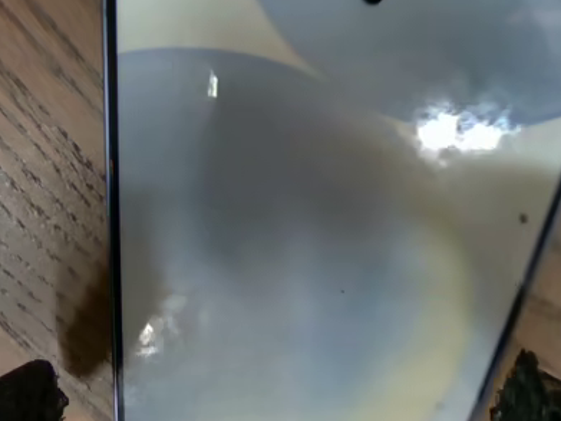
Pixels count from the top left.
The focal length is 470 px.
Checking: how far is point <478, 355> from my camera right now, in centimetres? roughly 9.8 centimetres
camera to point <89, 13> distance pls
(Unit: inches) roughly 3.0 inches
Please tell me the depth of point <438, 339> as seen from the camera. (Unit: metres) roughly 0.095 metres
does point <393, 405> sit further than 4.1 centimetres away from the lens yes
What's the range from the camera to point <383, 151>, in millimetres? roughly 82 millimetres
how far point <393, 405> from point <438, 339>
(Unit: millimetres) roughly 19 millimetres
